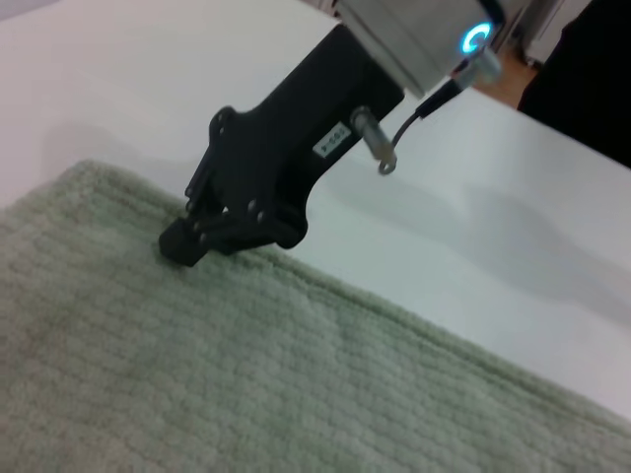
Q: Can you tell me whether the surface at (434, 168) or the surface at (226, 117) is closer to the camera? Reply in plain English.
A: Going with the surface at (226, 117).
Q: Can you tell me whether the towel near (246, 375) or the surface at (620, 192) is closer to the camera? Reply in plain English.
A: Going with the towel near (246, 375).
Q: Can you tell me whether the surface at (553, 421) or the surface at (101, 432) is closer to the camera? Reply in plain English.
A: Going with the surface at (101, 432).
Q: Say the depth of the surface at (348, 403). A rough figure will do. Reply in plain English.
A: The camera is 272mm from the surface at (348, 403).
Q: depth of the surface at (321, 300)
A rough figure will do. Reply in plain English.
A: That's 313mm.
Q: What's the 3D distance the surface at (226, 117) to the surface at (348, 403)? A rough figure will do. Reply in plain English.
A: I'd say 141mm.
Q: Straight-line distance, the towel near (246, 375) to the surface at (553, 421)? A rough figure will do. Reply in plain English.
A: It comes to 156mm.
